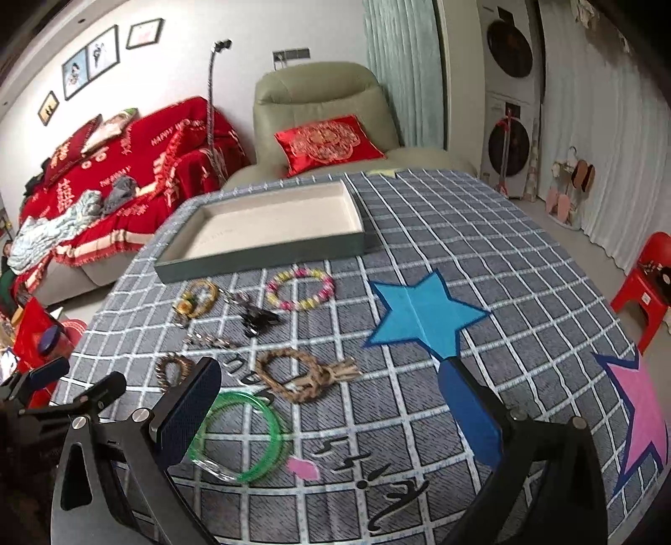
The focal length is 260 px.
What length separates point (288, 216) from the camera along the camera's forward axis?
16.44 inches

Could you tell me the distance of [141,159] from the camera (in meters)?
1.22

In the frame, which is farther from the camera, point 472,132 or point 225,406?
point 472,132

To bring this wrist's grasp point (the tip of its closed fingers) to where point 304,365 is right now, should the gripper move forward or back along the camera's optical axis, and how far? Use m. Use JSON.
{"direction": "forward", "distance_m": 0.079}

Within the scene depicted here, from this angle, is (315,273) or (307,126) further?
(307,126)

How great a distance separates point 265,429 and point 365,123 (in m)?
1.42

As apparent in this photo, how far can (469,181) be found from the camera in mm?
514

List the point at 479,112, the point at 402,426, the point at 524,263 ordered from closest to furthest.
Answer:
the point at 402,426
the point at 524,263
the point at 479,112

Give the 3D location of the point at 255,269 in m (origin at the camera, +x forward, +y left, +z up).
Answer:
(0.317, 0.093, 0.022)

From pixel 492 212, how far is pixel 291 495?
19.46 inches

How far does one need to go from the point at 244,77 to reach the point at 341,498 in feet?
6.72

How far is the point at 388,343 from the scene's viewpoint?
0.709 ft

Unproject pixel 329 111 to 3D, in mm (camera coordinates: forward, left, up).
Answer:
(1140, -5, 927)

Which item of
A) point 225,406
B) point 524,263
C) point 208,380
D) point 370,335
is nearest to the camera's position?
point 208,380

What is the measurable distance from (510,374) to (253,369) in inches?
8.78

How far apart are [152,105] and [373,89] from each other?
1.58 m

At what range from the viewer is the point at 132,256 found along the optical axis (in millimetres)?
1022

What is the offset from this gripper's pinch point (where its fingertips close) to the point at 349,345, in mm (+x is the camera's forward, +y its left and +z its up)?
(90, -17, -15)

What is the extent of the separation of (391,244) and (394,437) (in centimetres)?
24.2

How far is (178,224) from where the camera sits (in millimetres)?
474

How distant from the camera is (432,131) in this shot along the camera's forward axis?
1.07 metres

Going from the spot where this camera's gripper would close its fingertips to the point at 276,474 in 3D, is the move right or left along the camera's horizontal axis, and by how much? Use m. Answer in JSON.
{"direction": "left", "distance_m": 0.037}

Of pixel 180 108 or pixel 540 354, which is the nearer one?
pixel 540 354

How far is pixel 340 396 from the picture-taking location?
183 millimetres

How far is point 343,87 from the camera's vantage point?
1.11m

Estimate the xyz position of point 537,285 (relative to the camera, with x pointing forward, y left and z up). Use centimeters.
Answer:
(24.2, -25.9, 0.1)

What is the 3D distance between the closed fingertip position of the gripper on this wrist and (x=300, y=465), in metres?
0.09
